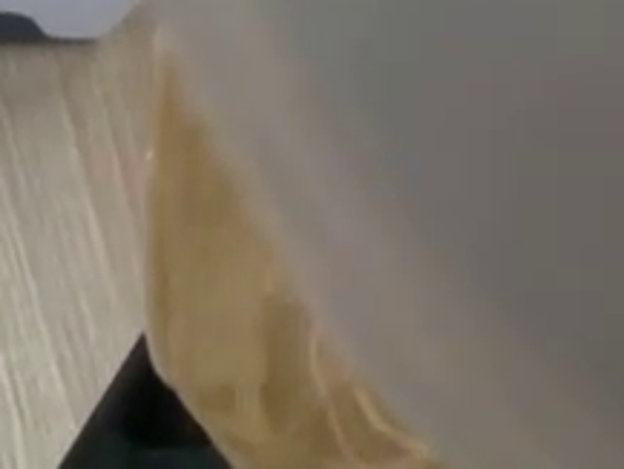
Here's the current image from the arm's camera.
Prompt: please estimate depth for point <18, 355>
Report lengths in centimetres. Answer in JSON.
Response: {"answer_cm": 33.9}

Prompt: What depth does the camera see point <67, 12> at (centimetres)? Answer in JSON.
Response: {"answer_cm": 34.0}

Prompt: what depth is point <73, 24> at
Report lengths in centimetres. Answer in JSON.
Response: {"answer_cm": 35.3}

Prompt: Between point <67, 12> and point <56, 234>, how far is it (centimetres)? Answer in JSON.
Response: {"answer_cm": 7.8}

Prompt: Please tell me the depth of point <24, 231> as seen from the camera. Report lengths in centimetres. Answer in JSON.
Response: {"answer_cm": 34.7}

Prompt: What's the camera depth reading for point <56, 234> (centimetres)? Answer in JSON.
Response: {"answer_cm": 35.3}

